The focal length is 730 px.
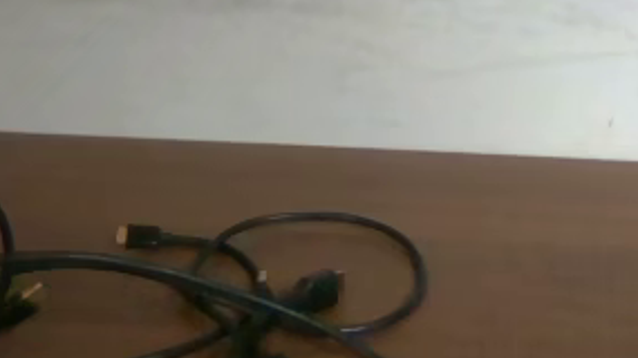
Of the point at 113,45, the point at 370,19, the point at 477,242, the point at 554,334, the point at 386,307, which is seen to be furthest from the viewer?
the point at 113,45

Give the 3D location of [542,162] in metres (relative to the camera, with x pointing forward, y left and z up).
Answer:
(0.598, -0.189, 0.014)

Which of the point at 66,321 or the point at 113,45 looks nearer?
the point at 66,321

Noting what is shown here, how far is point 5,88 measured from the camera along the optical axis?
2.217ft

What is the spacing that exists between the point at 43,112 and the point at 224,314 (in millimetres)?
345

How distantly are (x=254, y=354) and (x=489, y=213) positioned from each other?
8.75 inches

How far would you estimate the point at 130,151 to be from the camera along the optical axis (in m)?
0.644

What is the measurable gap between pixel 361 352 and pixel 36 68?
1.393 feet

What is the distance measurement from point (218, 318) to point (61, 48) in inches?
13.36

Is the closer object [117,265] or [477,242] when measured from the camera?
[117,265]

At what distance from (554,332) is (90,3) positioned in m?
0.453

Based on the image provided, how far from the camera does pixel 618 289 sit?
426 millimetres

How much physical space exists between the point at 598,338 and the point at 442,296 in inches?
3.74

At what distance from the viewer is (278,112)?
64.0 centimetres

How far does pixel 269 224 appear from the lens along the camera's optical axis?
517mm

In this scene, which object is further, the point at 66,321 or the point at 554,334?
the point at 66,321

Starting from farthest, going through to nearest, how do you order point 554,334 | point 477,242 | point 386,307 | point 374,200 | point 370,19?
point 370,19, point 374,200, point 477,242, point 386,307, point 554,334

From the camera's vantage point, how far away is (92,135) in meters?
0.677

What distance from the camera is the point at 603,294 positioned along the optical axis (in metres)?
0.425

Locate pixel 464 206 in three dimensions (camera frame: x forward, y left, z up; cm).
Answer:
(53.2, -10.8, -2.1)

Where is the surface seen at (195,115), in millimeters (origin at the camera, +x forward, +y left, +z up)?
(654, 104, 54)

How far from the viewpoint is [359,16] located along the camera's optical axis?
592mm

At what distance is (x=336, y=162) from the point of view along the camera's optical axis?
0.609m
